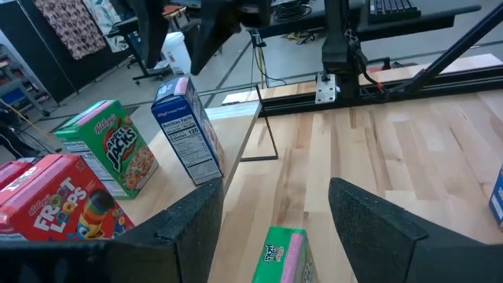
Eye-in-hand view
To put the red box at x=12, y=168 where the blue cereal box at x=178, y=112 is, should it go right or left in the photo? Answer: right
Down or up: in the picture, where is the red box at x=12, y=168 compared with the blue cereal box at x=178, y=112? Answer: down
Should the gripper move right or left so that it ends up closer to the green box at x=285, y=266? Answer: right
When the green box at x=285, y=266 is moved to the red box at x=12, y=168, is the motion up or down in the image? Answer: up
Is the gripper's fingertip position short of the red box at x=12, y=168 after moving 10 in forward? (Y/N) Answer: N
